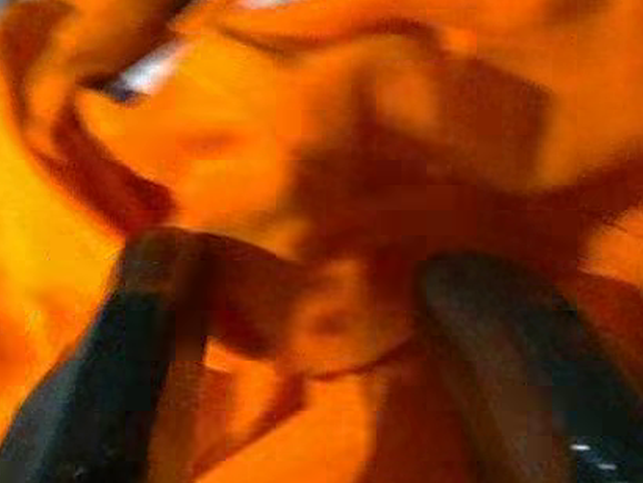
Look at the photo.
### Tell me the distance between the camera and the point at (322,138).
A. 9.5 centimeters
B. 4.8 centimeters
A. 9.5 centimeters

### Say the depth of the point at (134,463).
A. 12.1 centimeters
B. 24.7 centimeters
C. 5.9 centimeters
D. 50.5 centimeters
C. 5.9 centimeters

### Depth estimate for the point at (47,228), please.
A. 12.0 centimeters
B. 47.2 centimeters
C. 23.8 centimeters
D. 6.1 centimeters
A. 12.0 centimeters

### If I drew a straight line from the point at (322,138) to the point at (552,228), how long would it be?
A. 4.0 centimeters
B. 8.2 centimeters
A. 4.0 centimeters

